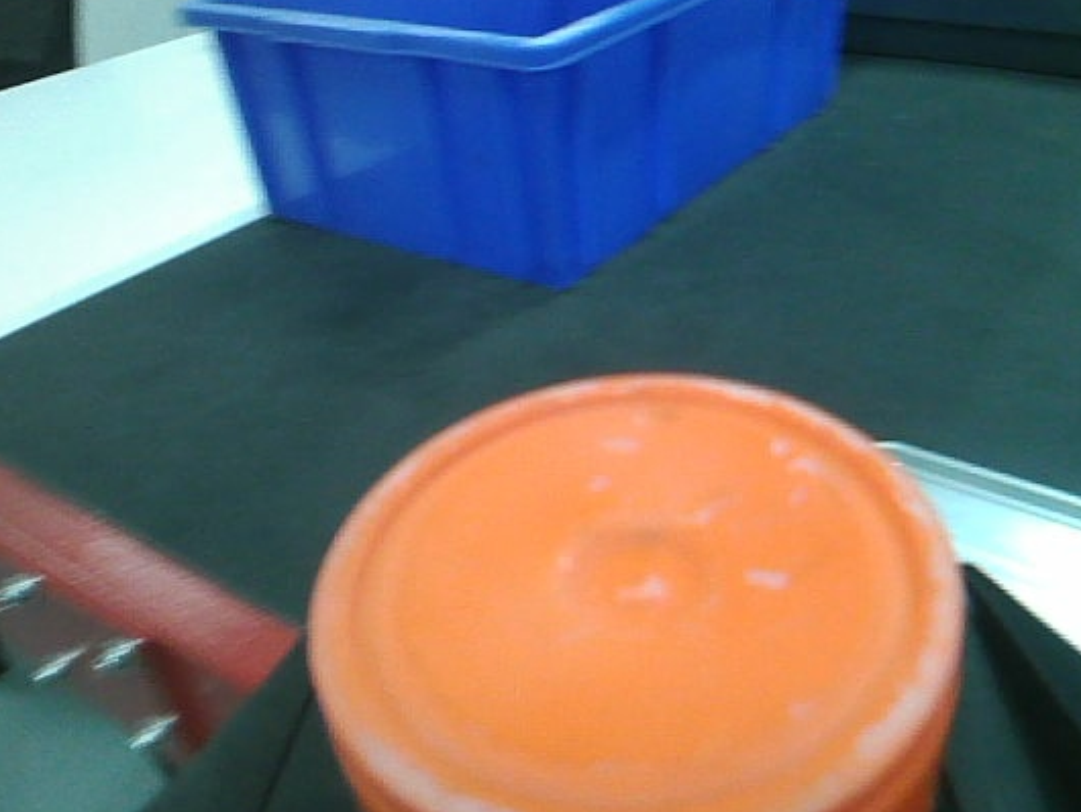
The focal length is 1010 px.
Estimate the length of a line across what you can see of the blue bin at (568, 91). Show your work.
Actual size ~ 51.3 cm
Opposite edges: (261, 174), (840, 18)
Size in the image = sqrt((840 - 261)**2 + (174 - 18)**2) = 600 px
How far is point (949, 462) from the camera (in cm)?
50.5
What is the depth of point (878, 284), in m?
0.676
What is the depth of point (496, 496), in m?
0.091
